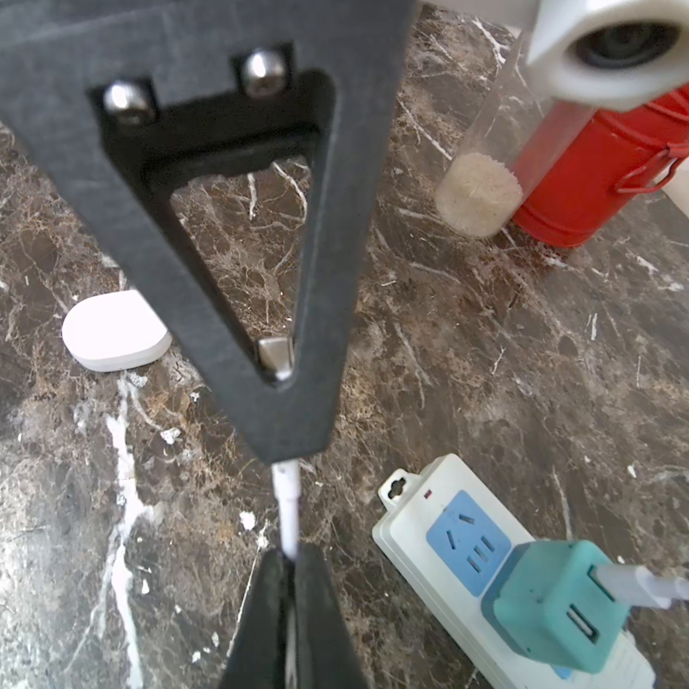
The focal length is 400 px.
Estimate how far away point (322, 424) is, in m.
0.079
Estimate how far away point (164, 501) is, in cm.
21.9
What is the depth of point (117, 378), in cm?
24.5
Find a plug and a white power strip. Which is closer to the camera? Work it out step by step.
Plug: pixel (559, 620), depth ~ 15.1 cm
White power strip: pixel (431, 579), depth ~ 19.5 cm
Comparison: 15.1 < 19.5
Answer: plug
